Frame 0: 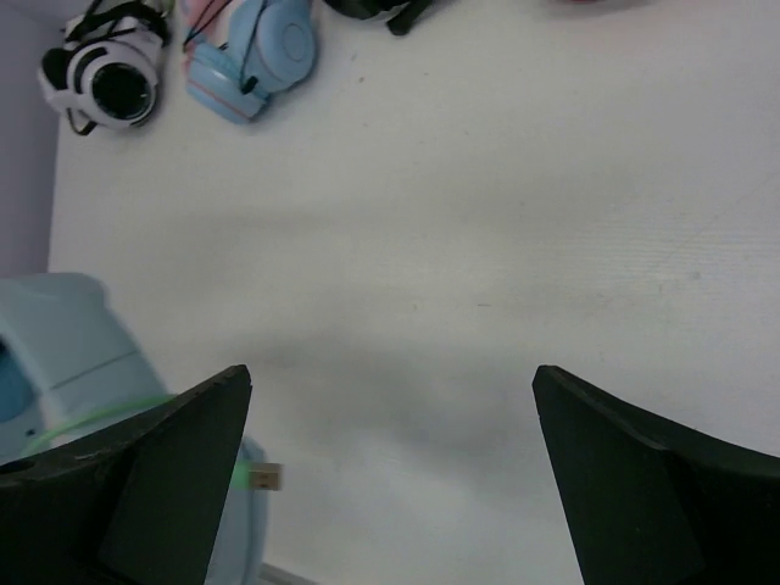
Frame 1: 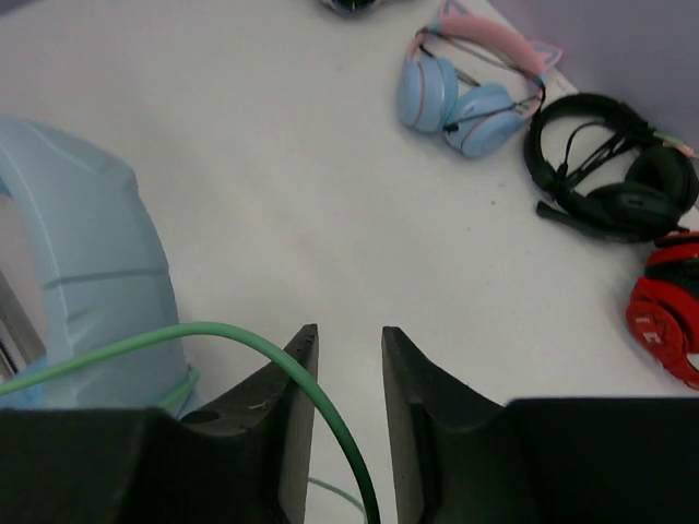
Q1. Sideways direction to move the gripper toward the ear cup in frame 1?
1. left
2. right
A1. 2. right

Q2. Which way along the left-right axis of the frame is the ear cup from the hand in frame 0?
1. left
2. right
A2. 1. left

